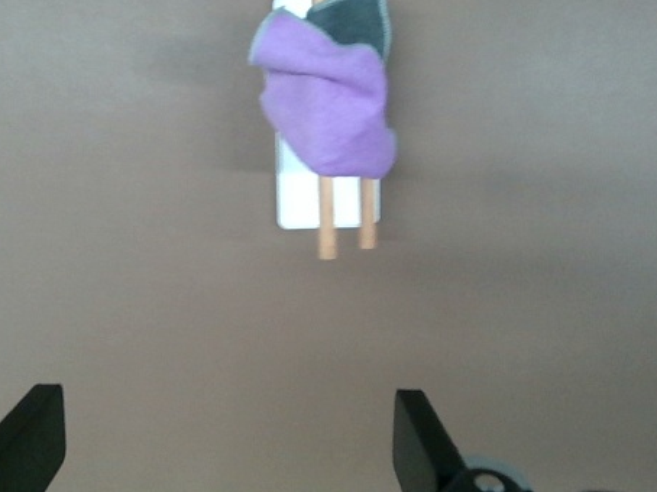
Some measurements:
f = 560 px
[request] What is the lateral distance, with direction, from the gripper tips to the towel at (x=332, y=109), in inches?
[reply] 2.5 right
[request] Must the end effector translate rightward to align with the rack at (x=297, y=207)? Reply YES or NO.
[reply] YES
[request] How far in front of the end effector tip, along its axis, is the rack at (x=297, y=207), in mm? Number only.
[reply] 445
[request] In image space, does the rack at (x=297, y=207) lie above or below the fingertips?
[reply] above
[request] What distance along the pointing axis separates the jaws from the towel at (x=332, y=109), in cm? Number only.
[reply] 30.3
